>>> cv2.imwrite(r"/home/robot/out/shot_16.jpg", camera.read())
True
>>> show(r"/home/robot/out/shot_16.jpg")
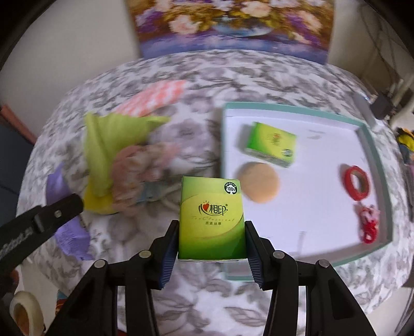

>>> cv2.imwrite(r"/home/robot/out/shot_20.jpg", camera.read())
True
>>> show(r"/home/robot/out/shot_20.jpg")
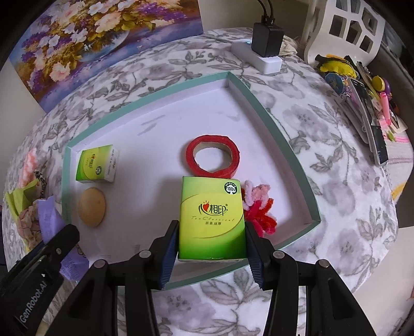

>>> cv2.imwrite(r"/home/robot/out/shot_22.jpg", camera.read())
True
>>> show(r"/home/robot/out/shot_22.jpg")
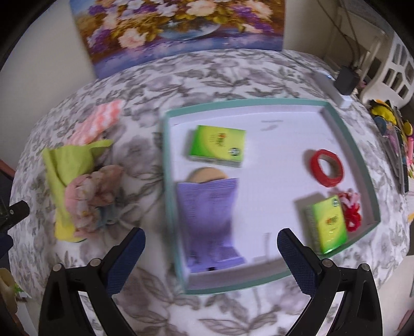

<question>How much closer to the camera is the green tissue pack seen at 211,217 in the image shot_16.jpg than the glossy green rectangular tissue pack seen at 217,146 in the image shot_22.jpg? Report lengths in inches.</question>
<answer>3.1 inches</answer>
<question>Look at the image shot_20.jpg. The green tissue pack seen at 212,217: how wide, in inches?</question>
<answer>1.7 inches</answer>
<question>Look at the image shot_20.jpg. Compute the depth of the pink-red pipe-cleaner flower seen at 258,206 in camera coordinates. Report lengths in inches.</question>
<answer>5.5 inches</answer>
